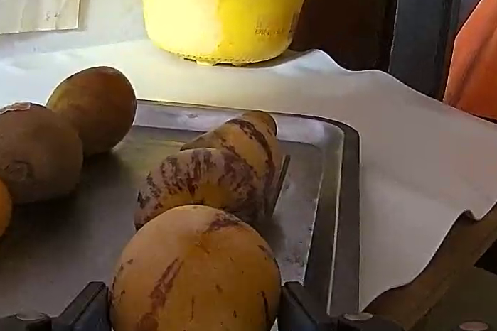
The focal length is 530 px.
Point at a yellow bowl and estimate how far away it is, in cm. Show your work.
Pixel: (202, 18)
Opposite edges: (143, 14), (297, 22)
Span in the image = √((297 − 143)² + (22 − 14)²) = 154 px
True span ≈ 16.3 cm
Depth = focal length × true span / span in the image = 530 × 16.3 / 154 = 56.1 cm
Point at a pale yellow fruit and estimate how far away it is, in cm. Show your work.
Pixel: (194, 297)
Opposite edges: (115, 269), (273, 322)
Span in the image = √((273 − 115)² + (322 − 269)²) = 167 px
True span ≈ 4.1 cm
Depth = focal length × true span / span in the image = 530 × 4.1 / 167 = 13.0 cm
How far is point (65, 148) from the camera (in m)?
0.253
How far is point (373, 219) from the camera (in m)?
0.261
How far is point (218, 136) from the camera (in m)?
0.248
